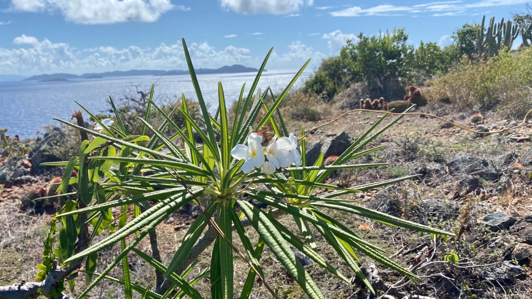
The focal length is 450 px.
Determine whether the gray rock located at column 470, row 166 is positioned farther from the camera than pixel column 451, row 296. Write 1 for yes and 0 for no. 1
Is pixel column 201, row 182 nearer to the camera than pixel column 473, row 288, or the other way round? Pixel column 201, row 182.
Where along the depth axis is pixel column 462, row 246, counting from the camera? 2.84m.
